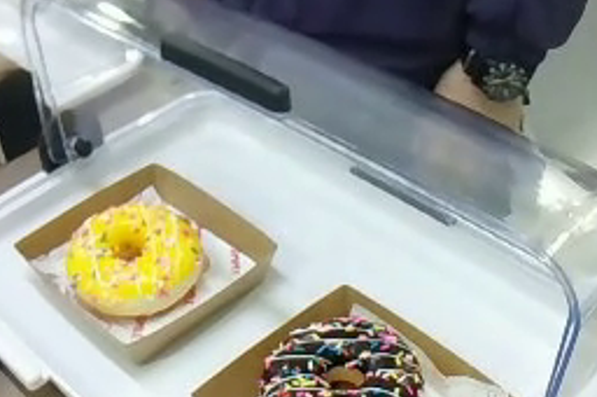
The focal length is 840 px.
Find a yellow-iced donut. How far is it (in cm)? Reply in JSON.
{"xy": [134, 260], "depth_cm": 56.8}
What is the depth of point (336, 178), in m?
0.652
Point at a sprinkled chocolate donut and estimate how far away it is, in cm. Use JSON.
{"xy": [341, 384], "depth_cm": 46.9}
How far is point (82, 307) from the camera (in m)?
0.556
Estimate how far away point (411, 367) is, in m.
0.477
